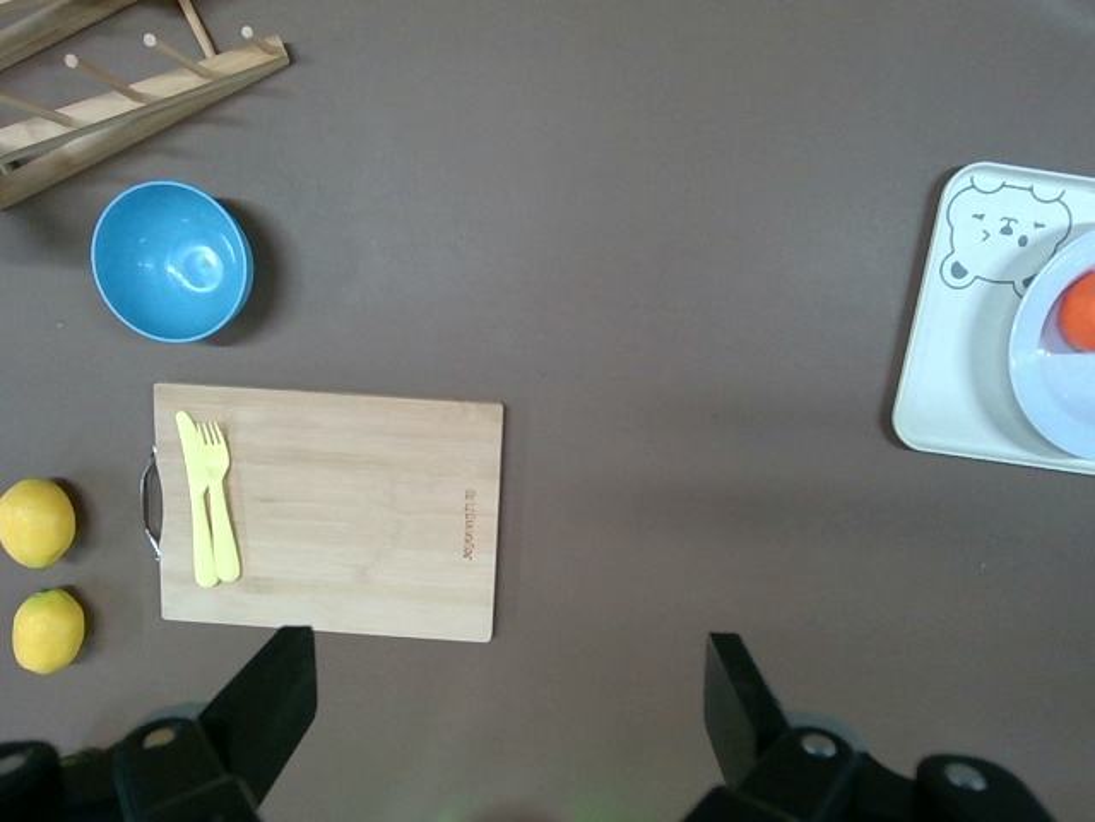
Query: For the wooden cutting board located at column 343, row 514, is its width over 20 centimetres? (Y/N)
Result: Y
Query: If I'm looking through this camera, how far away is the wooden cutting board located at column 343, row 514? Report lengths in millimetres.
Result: 638 millimetres
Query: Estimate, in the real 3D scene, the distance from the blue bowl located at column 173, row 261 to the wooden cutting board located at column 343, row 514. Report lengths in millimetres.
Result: 277 millimetres
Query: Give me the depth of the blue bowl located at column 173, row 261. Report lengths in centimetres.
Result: 59.6 centimetres
